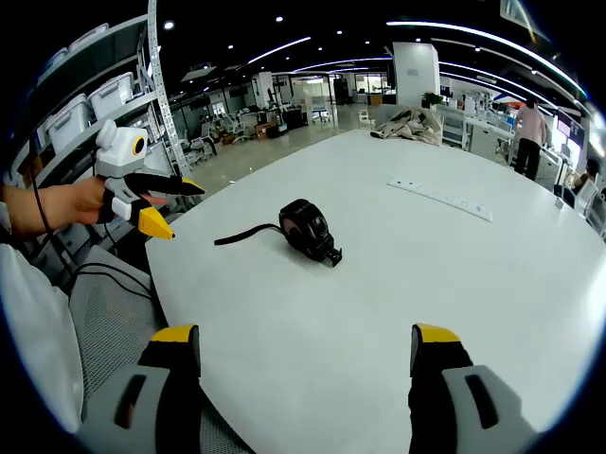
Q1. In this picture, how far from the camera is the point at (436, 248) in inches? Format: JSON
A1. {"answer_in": 11.9}

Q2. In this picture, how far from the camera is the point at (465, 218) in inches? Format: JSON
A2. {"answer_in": 13.5}

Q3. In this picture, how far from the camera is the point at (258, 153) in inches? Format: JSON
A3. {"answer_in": 132.8}

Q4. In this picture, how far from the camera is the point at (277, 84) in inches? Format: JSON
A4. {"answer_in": 188.1}

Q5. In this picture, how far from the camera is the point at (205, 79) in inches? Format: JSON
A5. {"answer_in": 161.9}

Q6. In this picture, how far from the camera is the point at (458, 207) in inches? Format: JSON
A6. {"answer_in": 14.8}

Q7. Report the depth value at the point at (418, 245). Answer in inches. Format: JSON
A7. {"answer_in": 12.3}

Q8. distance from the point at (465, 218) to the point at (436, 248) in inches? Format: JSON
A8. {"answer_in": 5.6}

